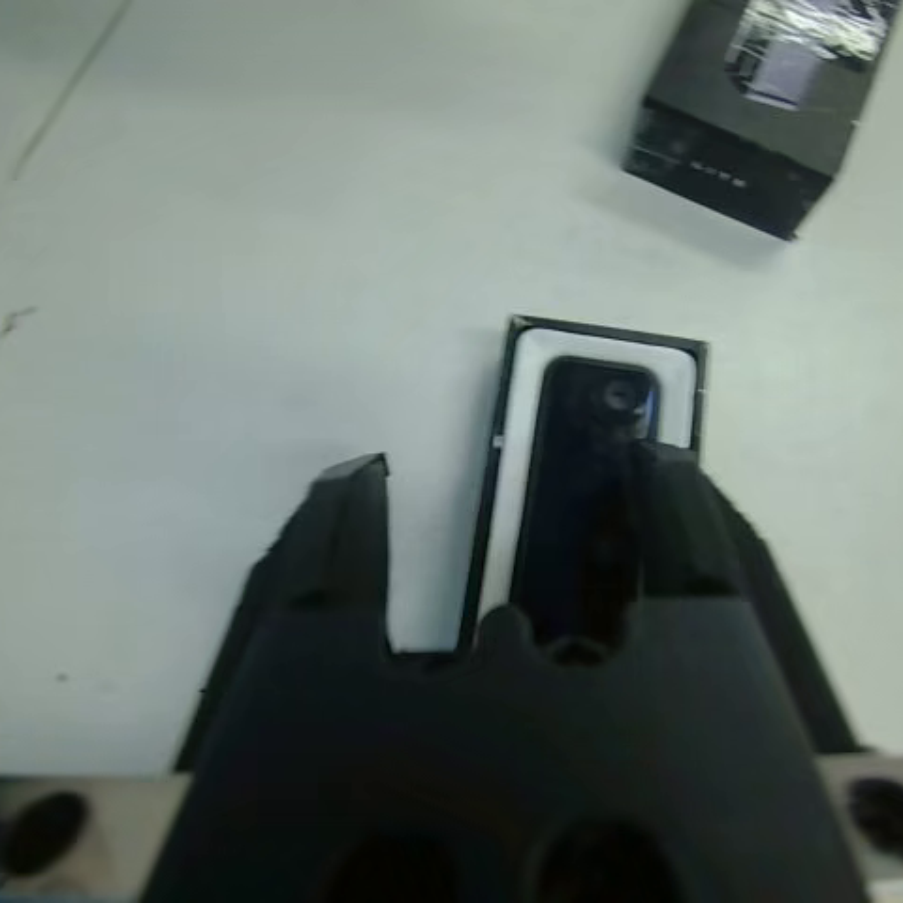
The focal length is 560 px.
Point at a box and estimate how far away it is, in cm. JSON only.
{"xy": [751, 108], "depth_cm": 14.6}
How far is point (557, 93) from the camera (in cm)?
17.3
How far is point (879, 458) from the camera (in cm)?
15.6
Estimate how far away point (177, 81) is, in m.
0.170
